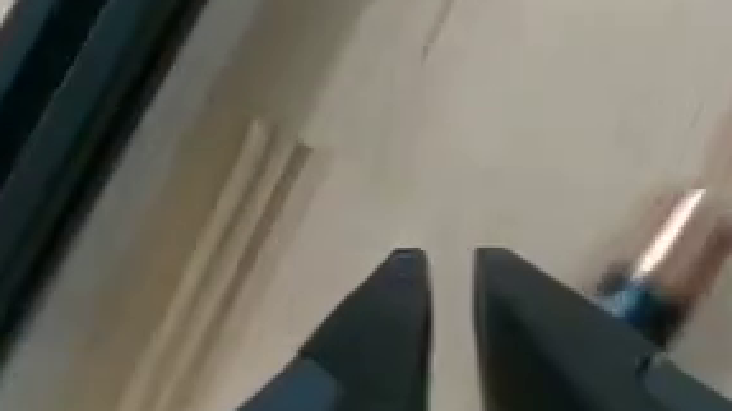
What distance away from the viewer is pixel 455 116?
13.5cm

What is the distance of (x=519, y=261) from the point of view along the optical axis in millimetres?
100

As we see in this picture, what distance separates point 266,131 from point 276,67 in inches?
0.42

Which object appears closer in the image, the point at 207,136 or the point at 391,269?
the point at 391,269

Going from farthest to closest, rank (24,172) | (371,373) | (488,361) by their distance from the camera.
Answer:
(24,172) → (488,361) → (371,373)

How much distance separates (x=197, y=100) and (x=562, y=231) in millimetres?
64

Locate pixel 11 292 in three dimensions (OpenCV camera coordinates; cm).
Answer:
(-5.7, 1.4, 13.5)

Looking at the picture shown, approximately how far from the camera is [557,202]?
0.13m

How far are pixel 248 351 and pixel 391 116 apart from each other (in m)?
0.04

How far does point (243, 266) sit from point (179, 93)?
0.03 metres

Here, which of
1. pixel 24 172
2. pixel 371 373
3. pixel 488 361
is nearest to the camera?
pixel 371 373

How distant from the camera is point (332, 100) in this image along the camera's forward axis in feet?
0.45

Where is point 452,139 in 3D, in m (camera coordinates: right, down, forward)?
(0.014, -0.011, 0.135)

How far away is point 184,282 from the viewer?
0.14 metres

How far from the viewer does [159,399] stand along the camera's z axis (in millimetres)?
136

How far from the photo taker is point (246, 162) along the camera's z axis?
0.14 m

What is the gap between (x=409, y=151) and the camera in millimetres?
136

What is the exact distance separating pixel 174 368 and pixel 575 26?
0.09 m

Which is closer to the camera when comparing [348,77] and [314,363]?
[314,363]

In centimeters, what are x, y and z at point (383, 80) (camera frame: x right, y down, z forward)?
(0.3, -2.1, 13.6)

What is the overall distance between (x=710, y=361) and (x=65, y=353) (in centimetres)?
10.4

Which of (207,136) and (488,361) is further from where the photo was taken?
(207,136)

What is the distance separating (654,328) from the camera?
128 millimetres
